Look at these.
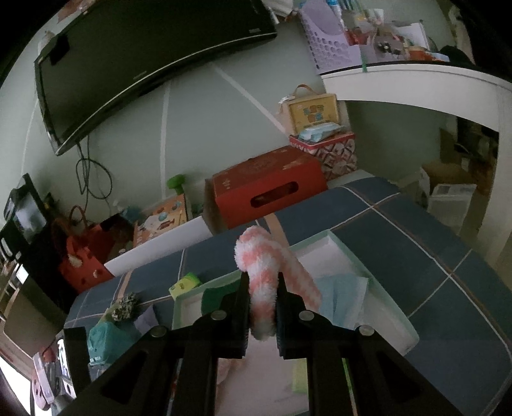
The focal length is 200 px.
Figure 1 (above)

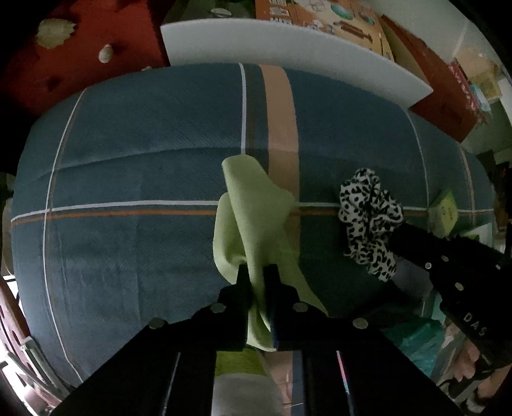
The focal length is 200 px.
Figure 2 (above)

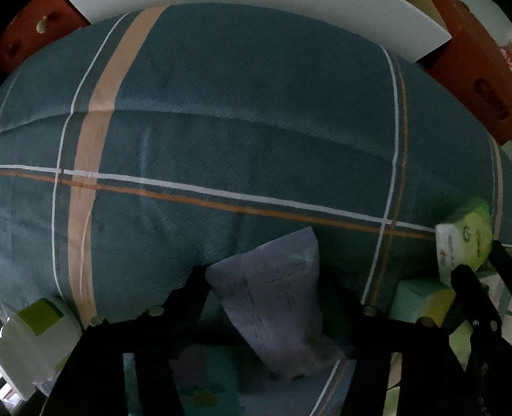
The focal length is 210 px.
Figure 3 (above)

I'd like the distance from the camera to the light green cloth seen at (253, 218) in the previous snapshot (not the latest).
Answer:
about 11.7 cm
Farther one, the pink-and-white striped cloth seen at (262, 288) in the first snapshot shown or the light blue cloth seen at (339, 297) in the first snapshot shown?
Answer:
the light blue cloth
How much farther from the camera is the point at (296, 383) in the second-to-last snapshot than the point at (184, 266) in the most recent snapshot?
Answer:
2.1 cm
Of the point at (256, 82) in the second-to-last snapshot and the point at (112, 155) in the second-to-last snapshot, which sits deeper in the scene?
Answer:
the point at (256, 82) in the second-to-last snapshot
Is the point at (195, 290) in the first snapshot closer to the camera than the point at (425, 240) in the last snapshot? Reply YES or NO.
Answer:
NO
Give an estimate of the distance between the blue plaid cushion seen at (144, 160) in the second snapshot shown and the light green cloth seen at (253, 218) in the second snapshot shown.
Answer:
about 9.2 cm
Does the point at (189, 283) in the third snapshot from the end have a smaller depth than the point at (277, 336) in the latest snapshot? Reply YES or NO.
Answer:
NO
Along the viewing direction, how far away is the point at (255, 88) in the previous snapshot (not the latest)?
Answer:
about 14.5 cm
